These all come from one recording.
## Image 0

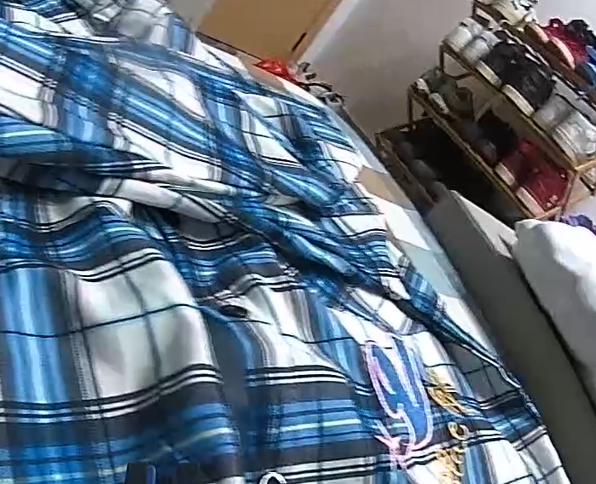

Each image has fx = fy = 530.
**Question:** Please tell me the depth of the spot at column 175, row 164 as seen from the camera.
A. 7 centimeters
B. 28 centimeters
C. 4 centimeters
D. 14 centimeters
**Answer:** B

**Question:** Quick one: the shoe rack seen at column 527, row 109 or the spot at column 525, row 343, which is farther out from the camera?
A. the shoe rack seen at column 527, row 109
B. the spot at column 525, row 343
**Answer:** A

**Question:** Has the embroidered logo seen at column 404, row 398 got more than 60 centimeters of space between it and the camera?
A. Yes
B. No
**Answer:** B

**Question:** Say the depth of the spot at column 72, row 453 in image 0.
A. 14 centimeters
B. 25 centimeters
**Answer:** A

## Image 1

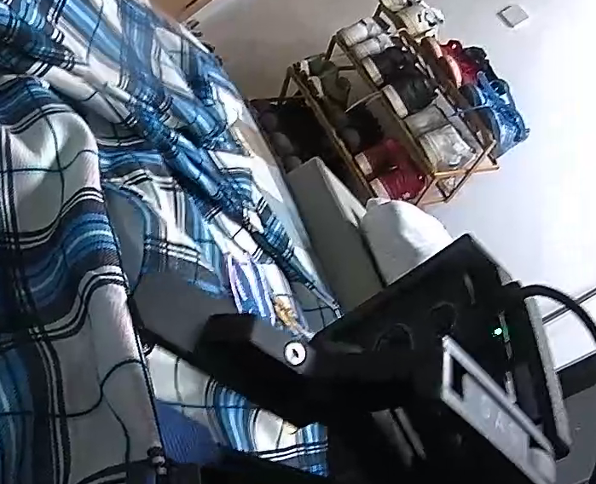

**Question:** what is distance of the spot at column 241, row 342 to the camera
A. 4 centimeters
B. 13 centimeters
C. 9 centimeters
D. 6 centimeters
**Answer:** B

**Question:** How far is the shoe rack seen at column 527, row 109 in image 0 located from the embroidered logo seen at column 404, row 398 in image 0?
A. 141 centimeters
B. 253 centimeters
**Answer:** A

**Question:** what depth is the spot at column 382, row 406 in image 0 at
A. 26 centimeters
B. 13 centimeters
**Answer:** A

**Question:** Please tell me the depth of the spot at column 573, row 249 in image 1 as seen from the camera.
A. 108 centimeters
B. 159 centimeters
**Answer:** B

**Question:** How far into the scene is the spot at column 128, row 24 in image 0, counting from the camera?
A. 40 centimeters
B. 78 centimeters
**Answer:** A

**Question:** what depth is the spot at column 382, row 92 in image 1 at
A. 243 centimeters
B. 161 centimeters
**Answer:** B

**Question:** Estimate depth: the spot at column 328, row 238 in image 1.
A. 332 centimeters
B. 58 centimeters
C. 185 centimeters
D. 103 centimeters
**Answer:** B

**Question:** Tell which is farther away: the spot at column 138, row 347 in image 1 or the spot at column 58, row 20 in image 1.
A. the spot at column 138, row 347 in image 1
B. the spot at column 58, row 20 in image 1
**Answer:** B

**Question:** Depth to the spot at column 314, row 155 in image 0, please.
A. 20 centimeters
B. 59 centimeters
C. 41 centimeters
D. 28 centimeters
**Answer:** C

